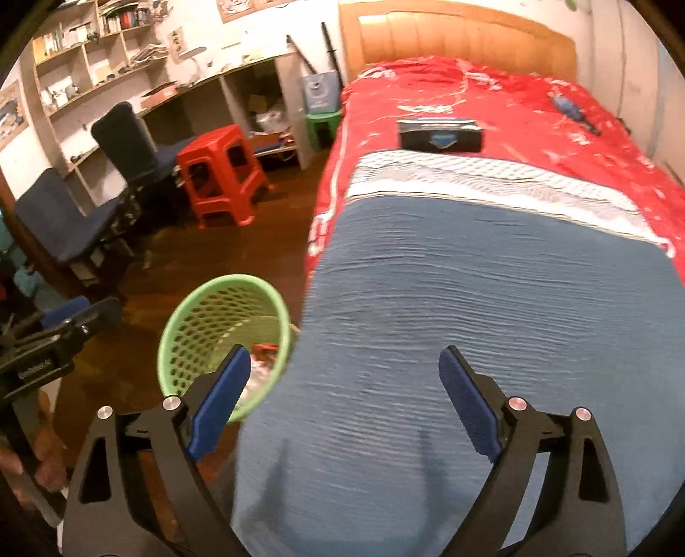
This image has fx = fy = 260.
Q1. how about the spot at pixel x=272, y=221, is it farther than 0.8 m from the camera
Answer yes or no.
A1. Yes

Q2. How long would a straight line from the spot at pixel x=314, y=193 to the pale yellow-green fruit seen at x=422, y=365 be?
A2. No pale yellow-green fruit in view

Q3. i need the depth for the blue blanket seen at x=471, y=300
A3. 0.227 m

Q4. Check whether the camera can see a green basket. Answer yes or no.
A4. Yes

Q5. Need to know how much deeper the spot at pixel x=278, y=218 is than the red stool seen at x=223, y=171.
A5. 0.190 m

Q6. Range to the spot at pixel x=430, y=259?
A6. 0.270 m

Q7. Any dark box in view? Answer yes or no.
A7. Yes

